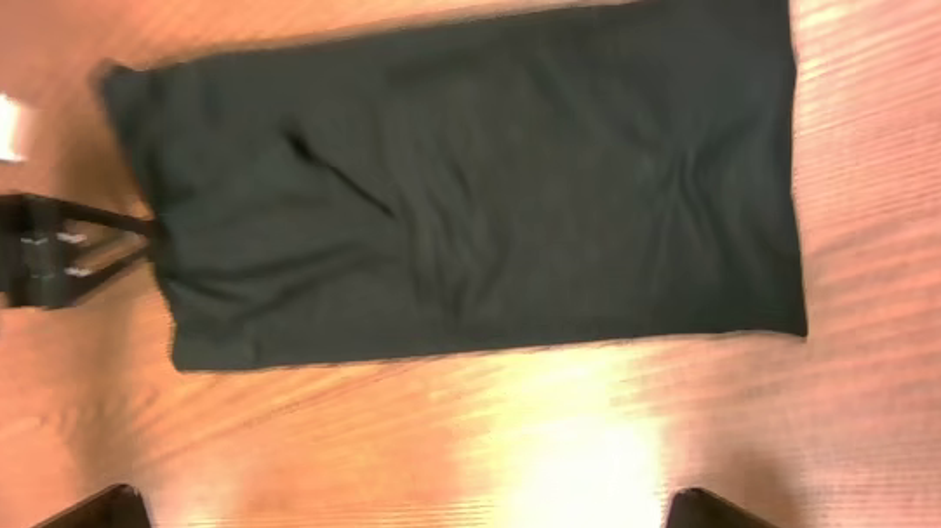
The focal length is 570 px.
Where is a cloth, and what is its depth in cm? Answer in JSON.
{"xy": [489, 183], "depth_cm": 32.4}
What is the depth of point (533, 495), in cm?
35.2
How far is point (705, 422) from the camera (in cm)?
30.0
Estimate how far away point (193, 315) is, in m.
0.448
